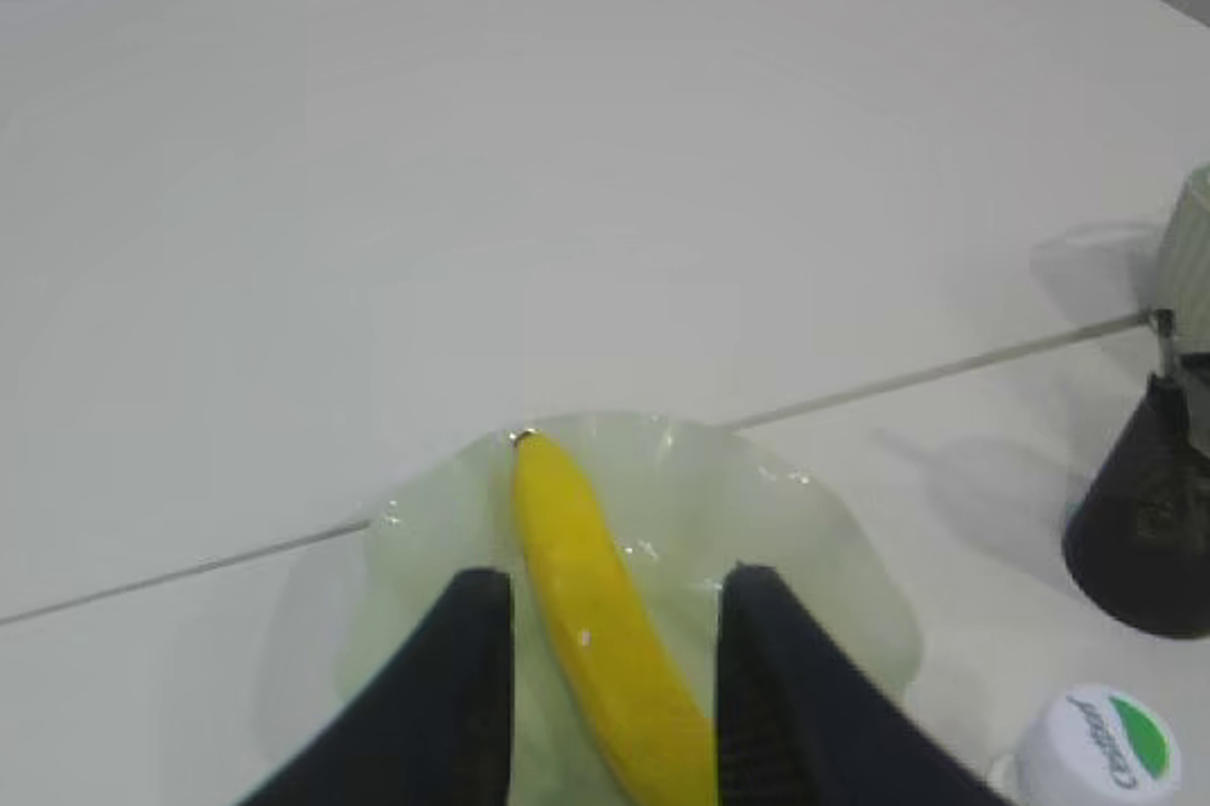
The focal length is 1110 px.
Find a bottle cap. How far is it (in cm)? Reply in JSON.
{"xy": [1100, 766], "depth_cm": 25.2}
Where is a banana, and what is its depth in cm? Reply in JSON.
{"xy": [649, 725], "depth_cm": 40.2}
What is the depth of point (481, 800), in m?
0.10
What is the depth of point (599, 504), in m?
0.48
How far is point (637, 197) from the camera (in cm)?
74.2
